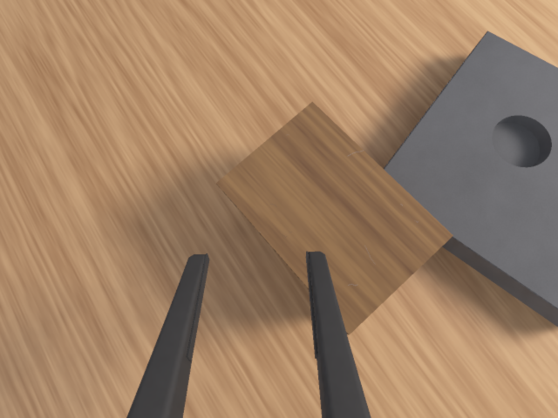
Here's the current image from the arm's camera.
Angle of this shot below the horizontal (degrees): 77 degrees
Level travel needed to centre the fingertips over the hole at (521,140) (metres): 0.171 m
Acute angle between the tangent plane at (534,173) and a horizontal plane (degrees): 0 degrees
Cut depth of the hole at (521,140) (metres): 0.009 m
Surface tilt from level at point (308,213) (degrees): 0 degrees
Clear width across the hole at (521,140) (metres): 0.035 m
